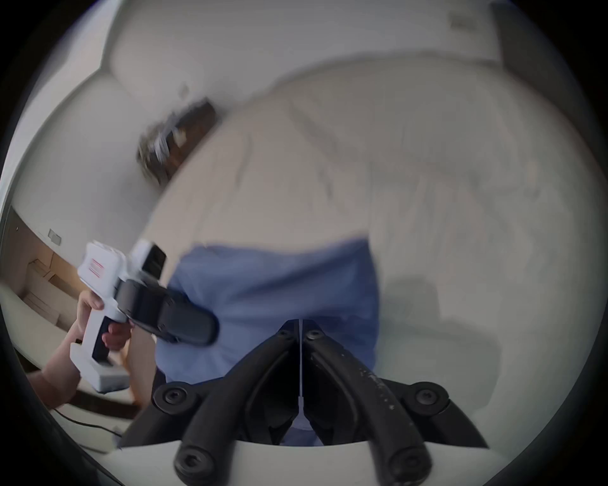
For the log: distance between pixel (362, 340) and pixel (380, 246)? Give it in centimetres.
9.0 centimetres

What's the depth of pixel (413, 200) in this frame? Give it in centimetres.
17.0 centimetres

How far is pixel (362, 340) from me, looking through this camera? Give it in centimetres.
12.9 centimetres

Is pixel (293, 119) in excess of 58 centimetres from the lens? (yes/no)
no

